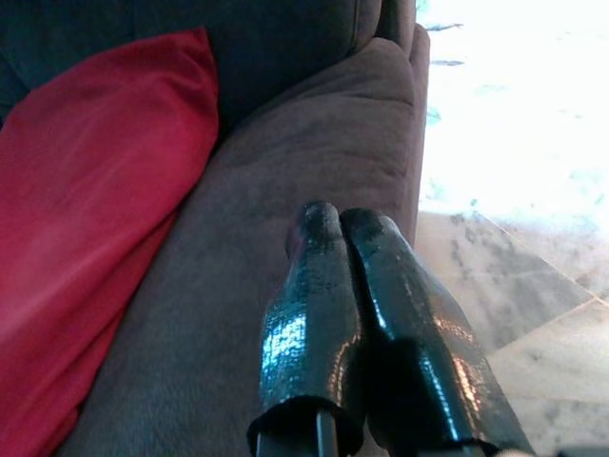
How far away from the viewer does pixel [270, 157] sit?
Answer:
Close to 36.3 cm.
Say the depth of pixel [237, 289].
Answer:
It's roughly 26.0 cm from the lens.
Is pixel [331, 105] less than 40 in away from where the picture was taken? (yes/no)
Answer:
yes
